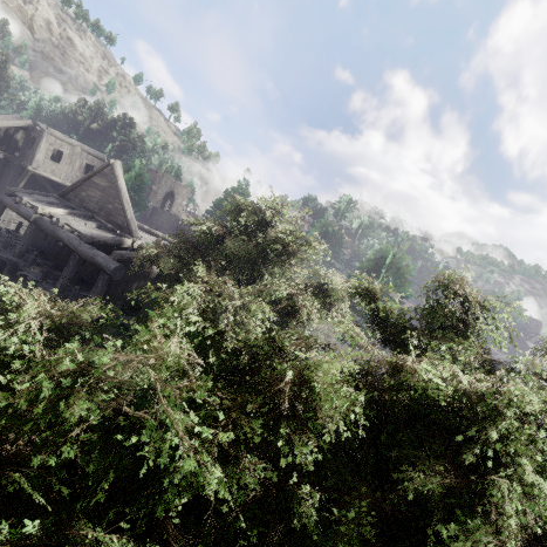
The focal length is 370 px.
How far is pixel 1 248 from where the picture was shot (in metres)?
18.4

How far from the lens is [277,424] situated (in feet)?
11.8

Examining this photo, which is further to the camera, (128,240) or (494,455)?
(128,240)

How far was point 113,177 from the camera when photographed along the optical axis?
64.3 ft

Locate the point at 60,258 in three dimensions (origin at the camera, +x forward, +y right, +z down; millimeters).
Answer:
(19151, -10792, -736)

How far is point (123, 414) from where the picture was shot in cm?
338

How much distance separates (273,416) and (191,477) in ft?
2.92

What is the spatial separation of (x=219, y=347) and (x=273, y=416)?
231 cm

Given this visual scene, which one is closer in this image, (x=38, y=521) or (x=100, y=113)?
(x=38, y=521)

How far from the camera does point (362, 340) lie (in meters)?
5.58

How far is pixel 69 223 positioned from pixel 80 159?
14.3 metres

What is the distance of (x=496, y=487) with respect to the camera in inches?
156

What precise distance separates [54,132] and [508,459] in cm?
3140

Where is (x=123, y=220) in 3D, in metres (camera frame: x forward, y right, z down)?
(18.26, -7.22, -2.51)

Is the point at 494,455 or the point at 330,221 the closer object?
the point at 494,455

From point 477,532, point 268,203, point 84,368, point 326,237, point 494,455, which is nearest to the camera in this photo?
point 84,368

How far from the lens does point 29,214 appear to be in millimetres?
17976

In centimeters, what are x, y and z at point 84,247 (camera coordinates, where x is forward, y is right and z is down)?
(1528, -761, -101)

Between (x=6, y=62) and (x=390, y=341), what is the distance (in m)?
72.7

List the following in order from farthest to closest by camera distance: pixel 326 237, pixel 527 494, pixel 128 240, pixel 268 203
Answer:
1. pixel 326 237
2. pixel 128 240
3. pixel 268 203
4. pixel 527 494

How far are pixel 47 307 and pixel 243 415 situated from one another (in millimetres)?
3922

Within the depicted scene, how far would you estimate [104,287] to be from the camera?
1423 cm

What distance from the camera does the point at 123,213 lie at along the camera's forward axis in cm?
1838
